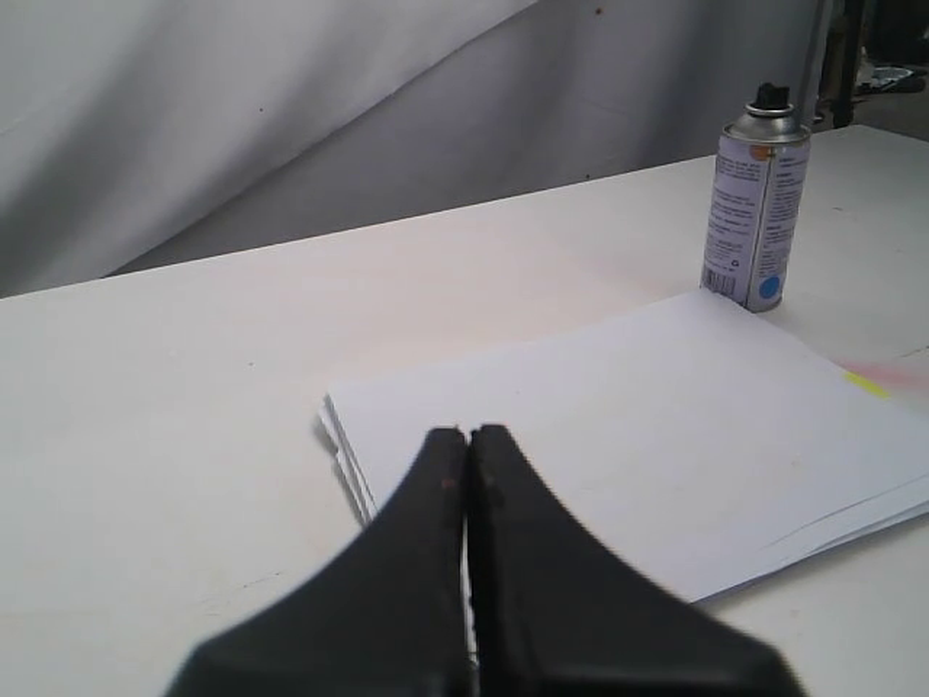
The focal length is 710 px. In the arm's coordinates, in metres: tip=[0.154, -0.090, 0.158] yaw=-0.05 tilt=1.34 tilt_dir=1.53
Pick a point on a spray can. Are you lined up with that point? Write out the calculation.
Spray can: at (762, 156)
Where the gripper would land if it went straight down: below the image
Error right in the image ≈ 0.201 m
Error up in the image ≈ 0.388 m
Image right, in the arm's axes = (cos(yaw), sin(yaw)) = (cos(-0.05), sin(-0.05)) = (0.999, -0.050)
Image up, in the arm's axes = (-sin(yaw), cos(yaw)) = (0.050, 0.999)
Move = error right × image right + error up × image up = 0.201 × (0.999, -0.050) + 0.388 × (0.050, 0.999) = (0.220, 0.378) m
Goal = tip + move = (0.154, -0.090) + (0.220, 0.378) = (0.374, 0.288) m
Length of the move = √(0.220² + 0.378²) = 0.437 m
Lined up (within 0.02 m)? 0.437 ≥ 0.02, so no
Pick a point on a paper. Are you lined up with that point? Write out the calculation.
Paper: at (717, 453)
Where the gripper would land if it went straight down: below the image
Error right in the image ≈ 0.138 m
Error up in the image ≈ 0.210 m
Image right, in the arm's axes = (cos(yaw), sin(yaw)) = (cos(-0.05), sin(-0.05)) = (0.999, -0.050)
Image up, in the arm's axes = (-sin(yaw), cos(yaw)) = (0.050, 0.999)
Move = error right × image right + error up × image up = 0.138 × (0.999, -0.050) + 0.210 × (0.050, 0.999) = (0.148, 0.203) m
Goal = tip + move = (0.154, -0.090) + (0.148, 0.203) = (0.302, 0.113) m
Length of the move = √(0.148² + 0.203²) = 0.251 m
Lined up (within 0.02 m)? 0.251 ≥ 0.02, so no
